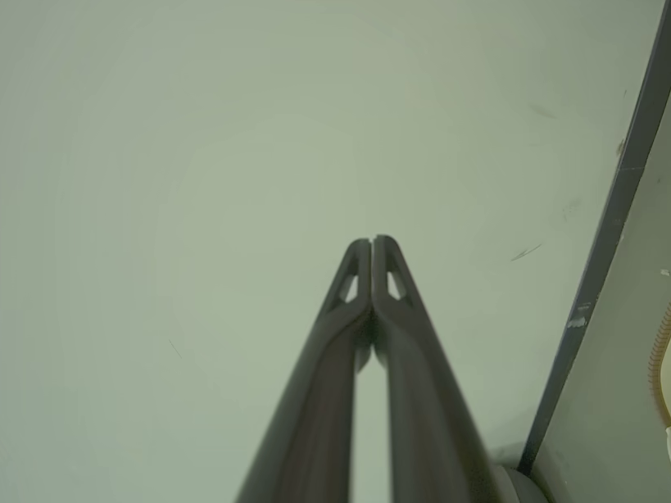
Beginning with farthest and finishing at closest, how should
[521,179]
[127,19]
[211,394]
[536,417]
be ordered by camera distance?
[536,417]
[211,394]
[521,179]
[127,19]

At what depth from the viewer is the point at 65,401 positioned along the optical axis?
811 millimetres

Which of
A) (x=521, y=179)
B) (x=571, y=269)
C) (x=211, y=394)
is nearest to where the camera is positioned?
(x=521, y=179)

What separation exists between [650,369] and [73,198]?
725mm

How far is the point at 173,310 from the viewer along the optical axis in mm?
684

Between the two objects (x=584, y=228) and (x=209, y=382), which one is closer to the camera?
(x=584, y=228)

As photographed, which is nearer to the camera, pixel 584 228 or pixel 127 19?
pixel 127 19

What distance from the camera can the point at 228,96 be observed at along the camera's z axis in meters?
0.478

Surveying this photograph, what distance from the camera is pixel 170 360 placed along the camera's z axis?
0.757 m

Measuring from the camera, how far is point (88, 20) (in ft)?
1.356

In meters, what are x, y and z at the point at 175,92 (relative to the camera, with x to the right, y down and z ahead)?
(-0.184, -0.184, 0.469)

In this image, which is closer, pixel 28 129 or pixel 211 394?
pixel 28 129

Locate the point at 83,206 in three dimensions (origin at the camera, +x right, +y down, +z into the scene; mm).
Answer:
(-333, -60, 548)

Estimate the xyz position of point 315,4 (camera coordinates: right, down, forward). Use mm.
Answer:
(-21, -264, 425)

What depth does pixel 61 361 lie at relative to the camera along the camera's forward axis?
73.3cm

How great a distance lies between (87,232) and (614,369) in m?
0.894

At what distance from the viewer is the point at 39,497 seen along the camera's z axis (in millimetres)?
1053

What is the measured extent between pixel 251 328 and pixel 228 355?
0.266 feet

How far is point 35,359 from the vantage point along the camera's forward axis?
72.5 centimetres

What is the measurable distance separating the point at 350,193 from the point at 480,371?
54.4 cm

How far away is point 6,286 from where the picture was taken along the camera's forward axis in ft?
2.028

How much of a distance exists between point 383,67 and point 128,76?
0.290m

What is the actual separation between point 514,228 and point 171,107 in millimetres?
518
